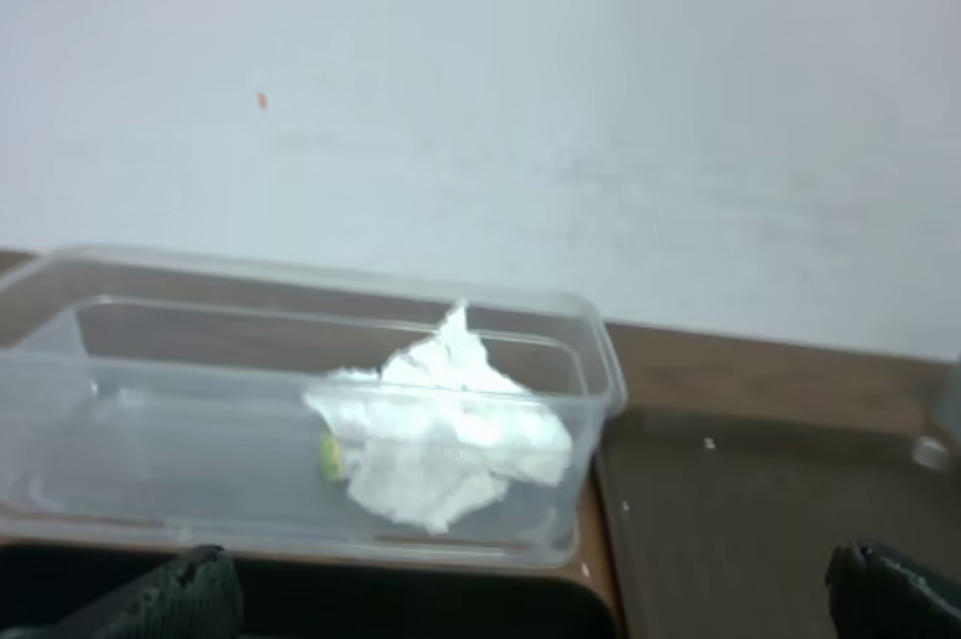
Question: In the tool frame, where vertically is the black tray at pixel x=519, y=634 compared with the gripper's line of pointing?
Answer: 16.9 centimeters down.

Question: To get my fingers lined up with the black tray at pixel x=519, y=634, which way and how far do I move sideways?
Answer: 0.5 centimeters to the left.

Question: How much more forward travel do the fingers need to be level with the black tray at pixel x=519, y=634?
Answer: 13.0 centimeters.

